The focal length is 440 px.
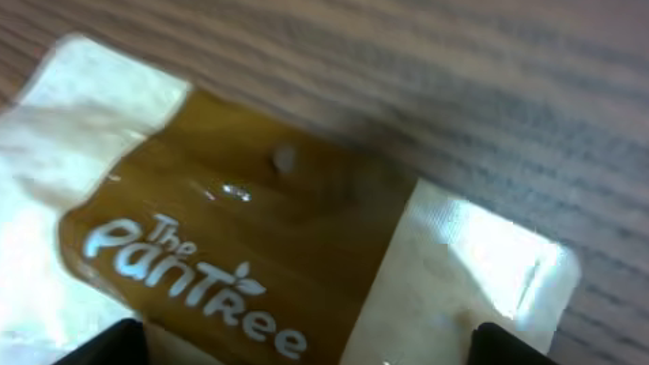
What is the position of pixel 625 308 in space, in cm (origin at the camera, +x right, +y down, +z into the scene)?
(7.3, 3.1, 10.8)

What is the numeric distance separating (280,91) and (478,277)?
0.072 m

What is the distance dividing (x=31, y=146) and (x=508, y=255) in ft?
0.419

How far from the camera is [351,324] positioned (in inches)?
3.96

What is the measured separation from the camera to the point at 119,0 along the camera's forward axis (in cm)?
13.6

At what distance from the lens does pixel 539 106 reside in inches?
4.53

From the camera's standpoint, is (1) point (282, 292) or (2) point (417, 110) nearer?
(1) point (282, 292)

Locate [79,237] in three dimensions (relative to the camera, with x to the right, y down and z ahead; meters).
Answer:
(-0.058, 0.013, 0.102)

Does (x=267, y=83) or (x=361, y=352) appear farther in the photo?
(x=267, y=83)

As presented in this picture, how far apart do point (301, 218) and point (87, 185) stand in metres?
0.054

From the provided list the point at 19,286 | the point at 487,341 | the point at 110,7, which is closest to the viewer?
the point at 487,341

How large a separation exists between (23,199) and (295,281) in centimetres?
7.3

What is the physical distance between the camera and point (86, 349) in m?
0.074

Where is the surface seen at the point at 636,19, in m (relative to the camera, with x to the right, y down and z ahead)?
(0.079, -0.041, 0.113)

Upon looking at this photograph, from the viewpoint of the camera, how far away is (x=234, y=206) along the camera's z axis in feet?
0.359

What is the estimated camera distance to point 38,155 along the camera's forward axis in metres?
0.114

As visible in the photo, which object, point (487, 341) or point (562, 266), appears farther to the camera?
point (562, 266)

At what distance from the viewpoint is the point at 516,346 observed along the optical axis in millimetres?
79

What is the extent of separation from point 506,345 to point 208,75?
0.339ft

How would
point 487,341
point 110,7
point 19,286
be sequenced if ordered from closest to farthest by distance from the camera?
point 487,341 → point 19,286 → point 110,7

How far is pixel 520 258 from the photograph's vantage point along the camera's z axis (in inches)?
4.33

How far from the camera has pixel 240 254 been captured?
10.2 centimetres

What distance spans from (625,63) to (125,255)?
131 millimetres
